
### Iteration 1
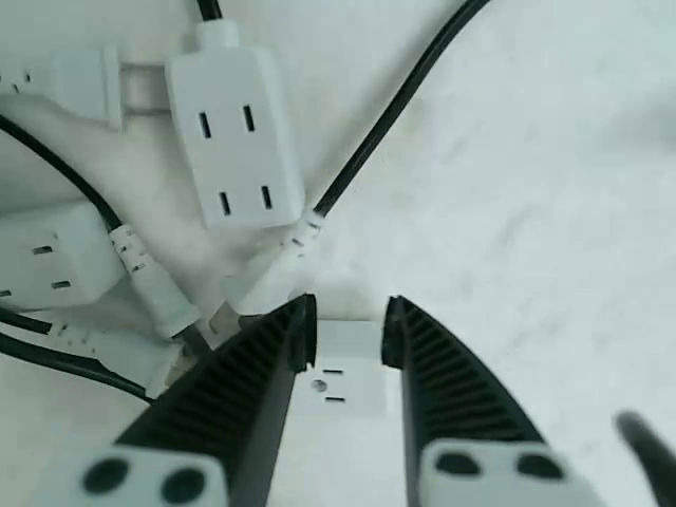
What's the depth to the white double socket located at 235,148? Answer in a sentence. In this image, the depth of the white double socket located at 235,148 is roughly 123mm.
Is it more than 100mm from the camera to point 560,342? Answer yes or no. Yes.
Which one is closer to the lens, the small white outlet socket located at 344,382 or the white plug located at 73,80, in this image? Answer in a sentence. Between the small white outlet socket located at 344,382 and the white plug located at 73,80, the one that comes first in depth is the white plug.
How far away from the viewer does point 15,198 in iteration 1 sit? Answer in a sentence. In camera coordinates, point 15,198 in iteration 1 has a depth of 149mm.

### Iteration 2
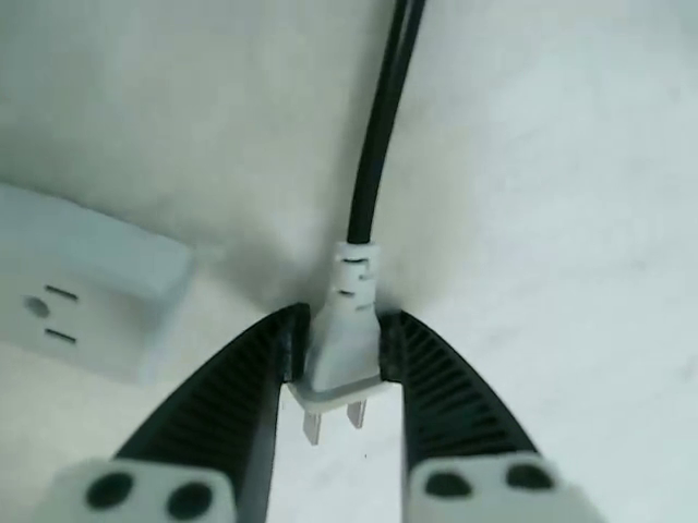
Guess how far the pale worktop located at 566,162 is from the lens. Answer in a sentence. From the lens, the pale worktop located at 566,162 is about 97mm away.
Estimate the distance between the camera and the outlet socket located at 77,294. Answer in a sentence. Relative to the camera, the outlet socket located at 77,294 sits at a depth of 92mm.
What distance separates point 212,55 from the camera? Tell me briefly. The distance from the camera to point 212,55 is 90mm.

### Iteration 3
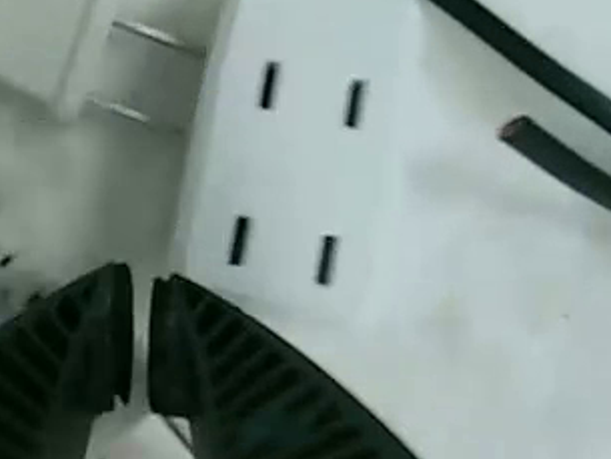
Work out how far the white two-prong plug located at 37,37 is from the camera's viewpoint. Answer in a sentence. The image puts the white two-prong plug located at 37,37 at a depth of 126mm.
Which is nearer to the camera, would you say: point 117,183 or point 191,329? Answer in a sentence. Comparing point 117,183 and point 191,329, the smaller distance from the camera belongs to point 191,329.
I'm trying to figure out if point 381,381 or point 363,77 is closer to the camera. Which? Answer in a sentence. Of point 381,381 and point 363,77, nearest the camera position is point 363,77.
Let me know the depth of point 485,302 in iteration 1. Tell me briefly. Point 485,302 in iteration 1 lies at roughly 165mm from the camera.
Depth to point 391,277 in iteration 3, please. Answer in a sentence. The range from the camera to point 391,277 in iteration 3 is 142mm.
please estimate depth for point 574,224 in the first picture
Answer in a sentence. Along the camera's viewing axis, point 574,224 in the first picture is 154mm out.
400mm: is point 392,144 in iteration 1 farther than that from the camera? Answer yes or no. No.
